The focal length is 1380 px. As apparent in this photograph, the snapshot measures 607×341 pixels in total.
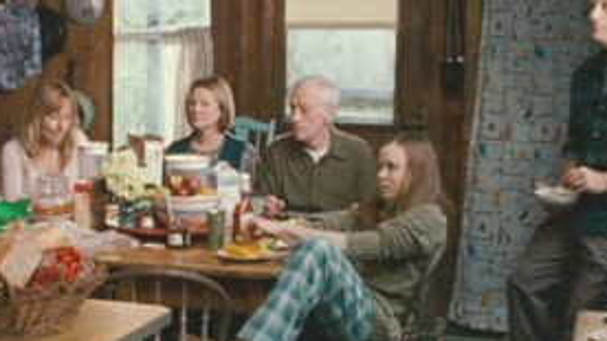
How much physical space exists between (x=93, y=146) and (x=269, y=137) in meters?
1.47

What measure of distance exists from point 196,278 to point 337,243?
810 mm

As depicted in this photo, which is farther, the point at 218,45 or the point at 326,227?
the point at 218,45

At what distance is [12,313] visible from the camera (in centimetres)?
260

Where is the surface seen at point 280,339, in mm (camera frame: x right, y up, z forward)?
(-69, -511, 4169)

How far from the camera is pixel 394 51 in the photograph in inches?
270

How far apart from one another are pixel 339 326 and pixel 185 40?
10.9ft

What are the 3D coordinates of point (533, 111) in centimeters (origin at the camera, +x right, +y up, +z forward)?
(107, 28, 663)

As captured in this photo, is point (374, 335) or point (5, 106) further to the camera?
point (5, 106)

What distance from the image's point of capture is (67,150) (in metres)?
5.31

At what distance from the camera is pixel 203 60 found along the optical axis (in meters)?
7.24

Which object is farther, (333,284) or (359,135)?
(359,135)

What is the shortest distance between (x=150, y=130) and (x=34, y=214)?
303cm

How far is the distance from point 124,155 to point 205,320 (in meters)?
1.01

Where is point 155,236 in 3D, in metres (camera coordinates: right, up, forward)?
(-0.51, -0.23, 4.72)

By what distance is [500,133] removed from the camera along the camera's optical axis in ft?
21.9

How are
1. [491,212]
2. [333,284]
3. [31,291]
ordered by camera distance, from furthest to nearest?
[491,212], [333,284], [31,291]

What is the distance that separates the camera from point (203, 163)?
4839mm

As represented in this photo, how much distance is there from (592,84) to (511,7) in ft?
5.91

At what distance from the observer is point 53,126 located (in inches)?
205

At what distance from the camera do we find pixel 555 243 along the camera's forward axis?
4.95 meters

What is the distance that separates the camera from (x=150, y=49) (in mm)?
7483

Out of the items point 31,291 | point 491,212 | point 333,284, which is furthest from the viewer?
point 491,212
